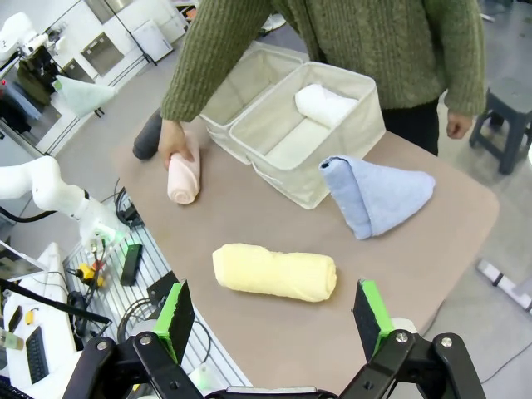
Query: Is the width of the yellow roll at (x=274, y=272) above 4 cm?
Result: yes
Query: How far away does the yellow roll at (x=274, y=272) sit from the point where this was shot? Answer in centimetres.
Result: Its depth is about 51.7 cm.
